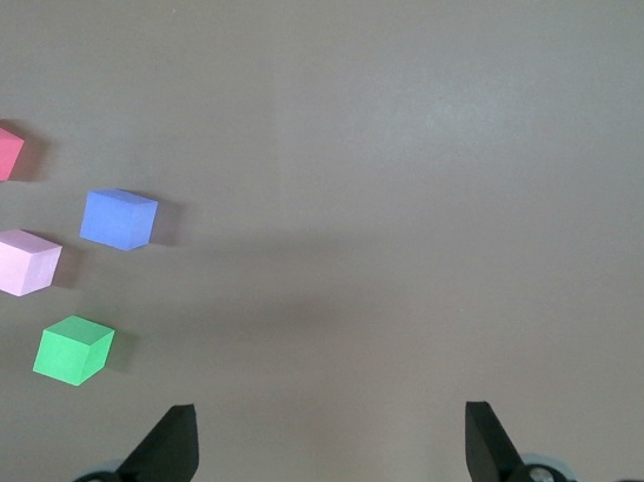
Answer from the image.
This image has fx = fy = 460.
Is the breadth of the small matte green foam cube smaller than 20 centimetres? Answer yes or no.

yes

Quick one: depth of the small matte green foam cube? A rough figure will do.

57 centimetres

